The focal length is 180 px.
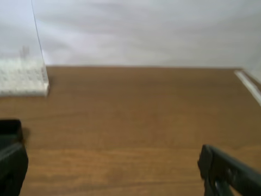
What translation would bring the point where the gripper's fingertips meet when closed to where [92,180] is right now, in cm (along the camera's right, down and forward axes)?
(-6.0, 11.9, 21.6)

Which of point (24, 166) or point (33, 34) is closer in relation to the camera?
point (24, 166)

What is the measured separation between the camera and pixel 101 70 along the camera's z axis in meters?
0.646

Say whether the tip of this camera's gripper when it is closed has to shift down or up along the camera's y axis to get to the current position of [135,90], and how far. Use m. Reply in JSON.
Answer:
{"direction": "up", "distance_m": 0.054}

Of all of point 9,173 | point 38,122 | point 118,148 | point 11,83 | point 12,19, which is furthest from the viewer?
point 12,19

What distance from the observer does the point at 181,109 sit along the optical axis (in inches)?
20.00

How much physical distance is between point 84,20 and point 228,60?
56.1cm

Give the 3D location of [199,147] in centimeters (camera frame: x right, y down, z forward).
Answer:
(15.1, 11.0, 40.7)

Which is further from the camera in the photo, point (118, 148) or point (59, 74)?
point (59, 74)

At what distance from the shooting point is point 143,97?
538 mm

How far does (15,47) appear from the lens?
58.1 centimetres

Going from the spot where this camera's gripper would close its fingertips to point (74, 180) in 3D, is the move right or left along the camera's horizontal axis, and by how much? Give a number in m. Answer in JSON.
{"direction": "left", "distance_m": 0.091}

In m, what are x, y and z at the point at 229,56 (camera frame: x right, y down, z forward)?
(0.378, -0.158, 0.724)

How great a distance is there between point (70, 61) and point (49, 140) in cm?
35.6

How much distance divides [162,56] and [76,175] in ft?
1.700

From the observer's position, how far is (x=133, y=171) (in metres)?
0.341

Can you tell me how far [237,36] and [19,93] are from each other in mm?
752

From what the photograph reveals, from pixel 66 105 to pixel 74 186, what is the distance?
0.228 m

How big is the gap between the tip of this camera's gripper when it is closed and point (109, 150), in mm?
287

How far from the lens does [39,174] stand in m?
0.310

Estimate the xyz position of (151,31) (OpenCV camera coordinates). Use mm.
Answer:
(71, -225, 617)

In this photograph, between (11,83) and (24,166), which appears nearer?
(24,166)

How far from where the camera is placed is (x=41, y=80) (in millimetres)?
472

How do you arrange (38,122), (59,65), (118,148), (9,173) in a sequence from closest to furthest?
(9,173) → (118,148) → (38,122) → (59,65)

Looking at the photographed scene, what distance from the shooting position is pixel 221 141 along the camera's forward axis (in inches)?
16.82

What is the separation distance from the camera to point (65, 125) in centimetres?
41.2

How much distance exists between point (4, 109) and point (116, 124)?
0.976 ft
